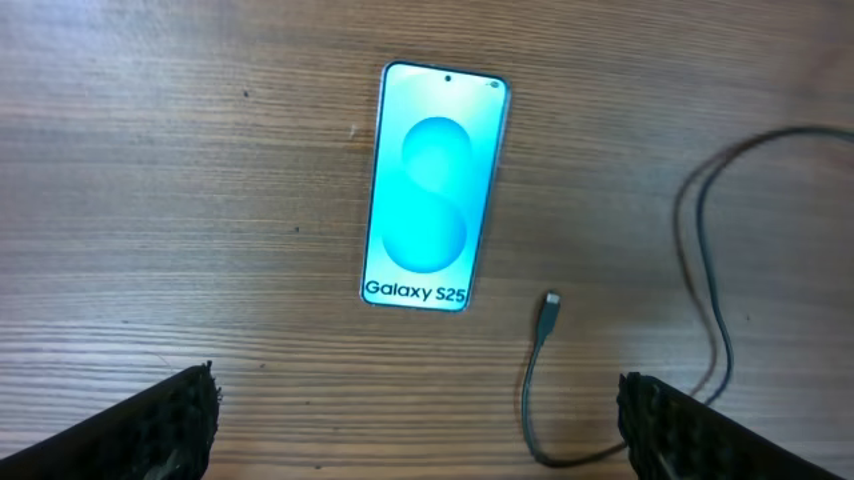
the phone measured length = 6 in
the phone physical width = 3 in
the phone distance from viewpoint = 9 in
